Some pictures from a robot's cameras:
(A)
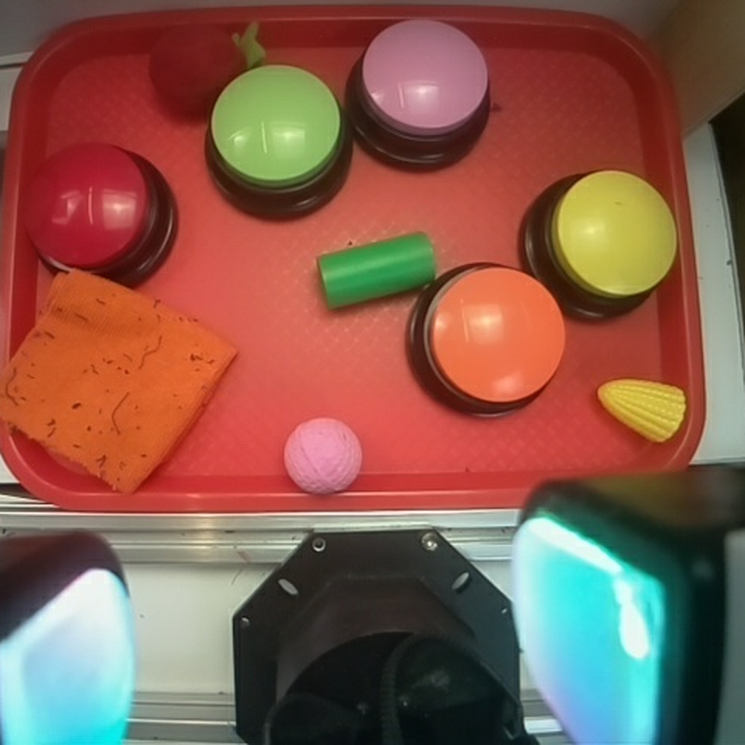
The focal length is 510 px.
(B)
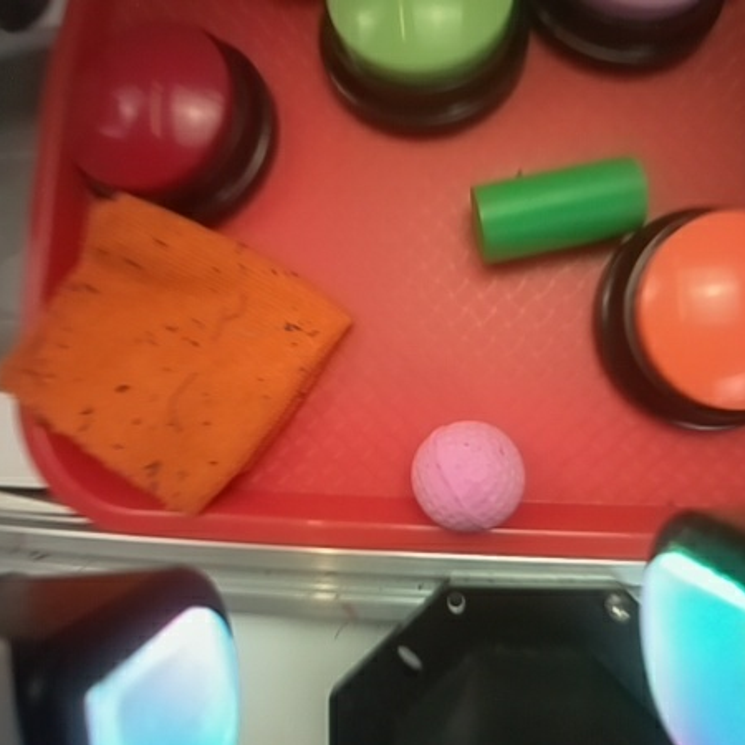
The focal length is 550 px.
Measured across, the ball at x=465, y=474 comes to 3.9 cm.
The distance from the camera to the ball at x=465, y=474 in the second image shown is 18.0 cm.
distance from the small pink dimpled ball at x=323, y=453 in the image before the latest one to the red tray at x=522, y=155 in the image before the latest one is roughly 21.2 cm
